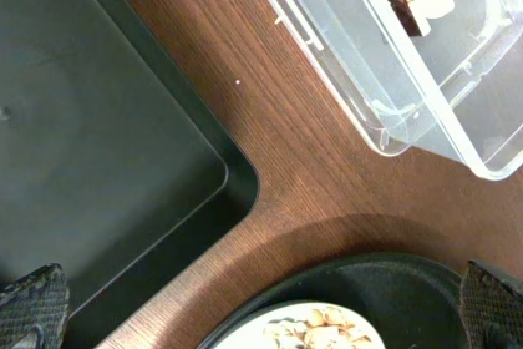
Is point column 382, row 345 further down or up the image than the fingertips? down
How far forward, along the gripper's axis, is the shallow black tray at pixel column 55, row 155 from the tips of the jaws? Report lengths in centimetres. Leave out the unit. 14.8
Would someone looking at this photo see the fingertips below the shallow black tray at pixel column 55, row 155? yes
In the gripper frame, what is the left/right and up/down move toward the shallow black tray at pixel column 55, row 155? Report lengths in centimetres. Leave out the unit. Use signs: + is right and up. -13.0, -4.4
